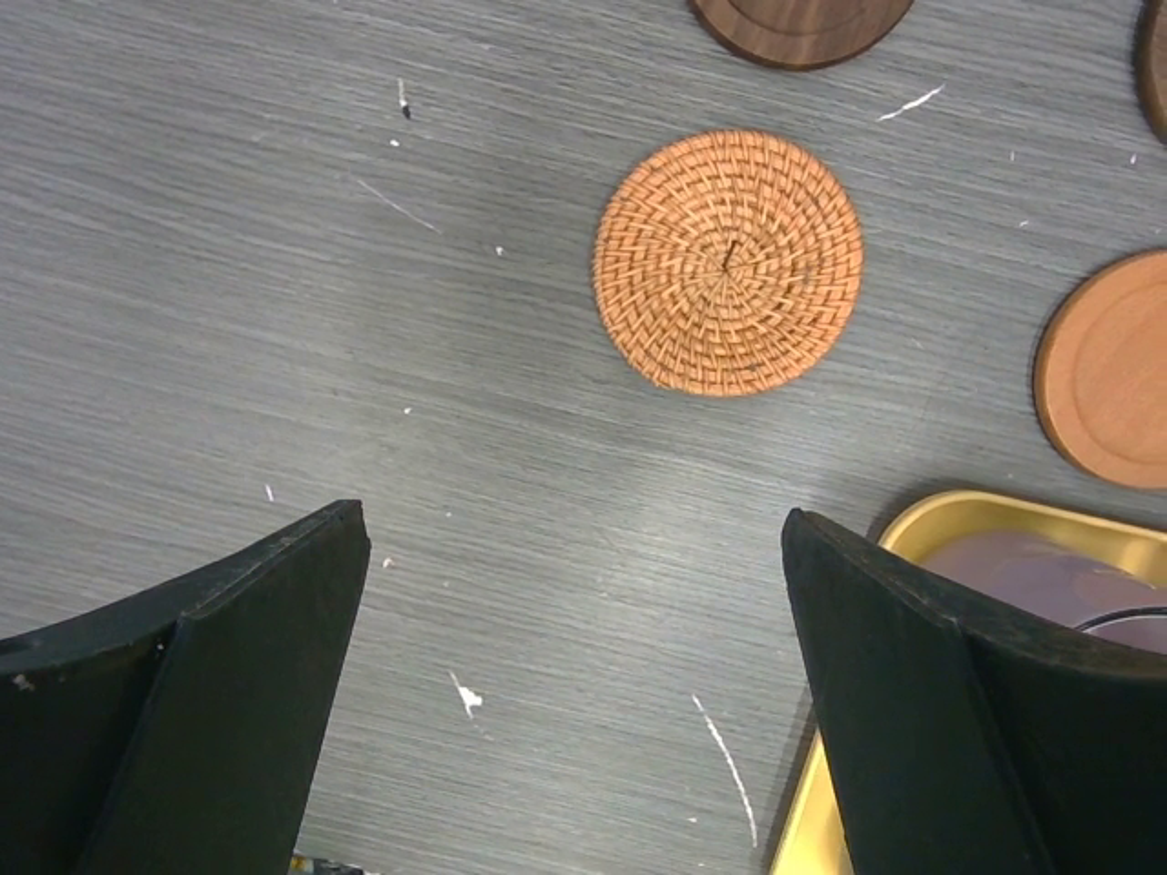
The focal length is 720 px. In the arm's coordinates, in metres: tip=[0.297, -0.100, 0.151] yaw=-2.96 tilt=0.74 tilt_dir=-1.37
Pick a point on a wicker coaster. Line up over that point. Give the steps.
Wicker coaster: pixel (726, 265)
Where the gripper would land: (583, 434)
Error right in the image ~ 0.053 m
Error up in the image ~ 0.066 m
Image right, in the arm's axes = (cos(yaw), sin(yaw)) = (cos(-2.96), sin(-2.96)) = (-0.984, -0.181)
Image up, in the arm's axes = (-sin(yaw), cos(yaw)) = (0.181, -0.984)
Move = error right * image right + error up * image up = 0.053 * (-0.984, -0.181) + 0.066 * (0.181, -0.984) = (-0.040, -0.075) m
Target = tip + move = (0.297, -0.100) + (-0.040, -0.075) = (0.257, -0.175) m
Length of the move = sqrt((-0.040)**2 + (-0.075)**2) = 0.085 m
Lined up already (within 0.02 m)? 0.085 >= 0.02, so no
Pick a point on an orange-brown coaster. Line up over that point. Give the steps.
Orange-brown coaster: pixel (1100, 374)
Where the gripper would land: (583, 434)
Error right in the image ~ 0.195 m
Error up in the image ~ 0.026 m
Image right, in the arm's axes = (cos(yaw), sin(yaw)) = (cos(-2.96), sin(-2.96)) = (-0.984, -0.181)
Image up, in the arm's axes = (-sin(yaw), cos(yaw)) = (0.181, -0.984)
Move = error right * image right + error up * image up = 0.195 * (-0.984, -0.181) + 0.026 * (0.181, -0.984) = (-0.187, -0.061) m
Target = tip + move = (0.297, -0.100) + (-0.187, -0.061) = (0.110, -0.161) m
Length of the move = sqrt((-0.187)**2 + (-0.061)**2) = 0.197 m
Lined up already (within 0.02 m)? 0.197 >= 0.02, so no
